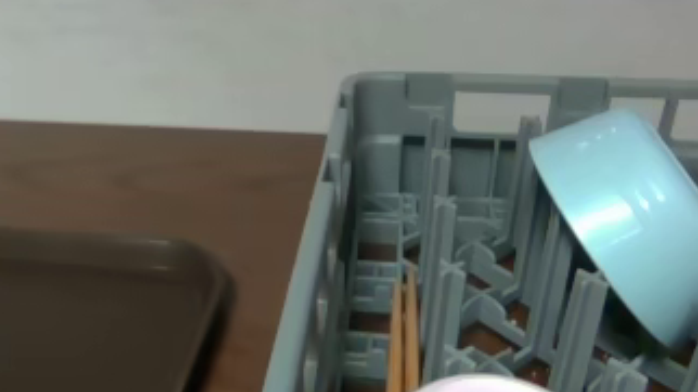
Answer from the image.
Euclidean the spot at pixel x=109, y=234–the spot at pixel x=438, y=224 (m):
0.230
closer to camera (the spot at pixel x=313, y=217 vs the spot at pixel x=109, y=234):
spot at pixel x=313, y=217
the spot at pixel x=118, y=33 → the spot at pixel x=3, y=122 length (m):
0.149
point-to-point distance the spot at pixel x=313, y=217–the spot at pixel x=657, y=9 (m):
0.397
the spot at pixel x=118, y=33 or the spot at pixel x=438, y=224 in front:
spot at pixel x=438, y=224
